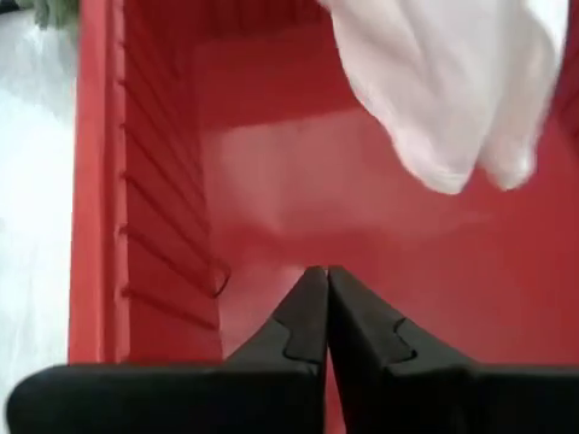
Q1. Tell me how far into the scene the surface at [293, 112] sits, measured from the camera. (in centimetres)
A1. around 41.7 cm

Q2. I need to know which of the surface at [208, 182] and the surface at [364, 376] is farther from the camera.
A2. the surface at [208, 182]

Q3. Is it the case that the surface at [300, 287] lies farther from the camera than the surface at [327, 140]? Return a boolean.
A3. false

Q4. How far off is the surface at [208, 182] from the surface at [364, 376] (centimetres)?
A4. around 34.2 cm

